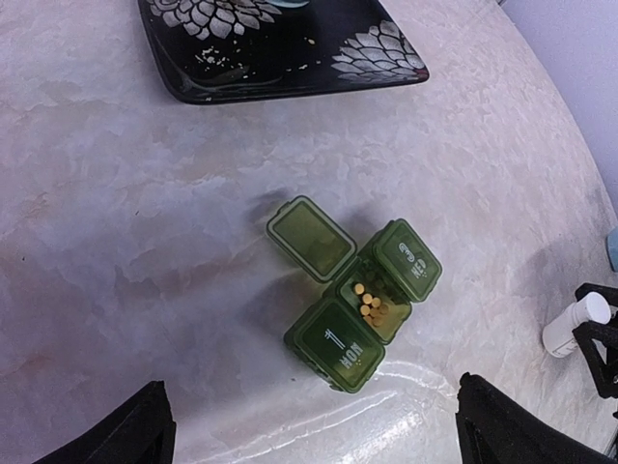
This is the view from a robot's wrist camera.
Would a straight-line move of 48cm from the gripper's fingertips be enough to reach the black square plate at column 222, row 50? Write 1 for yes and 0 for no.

1

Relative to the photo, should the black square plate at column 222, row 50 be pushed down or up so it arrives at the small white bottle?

down

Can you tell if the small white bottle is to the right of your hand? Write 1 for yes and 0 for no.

1

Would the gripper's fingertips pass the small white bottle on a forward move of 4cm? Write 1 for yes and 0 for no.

0

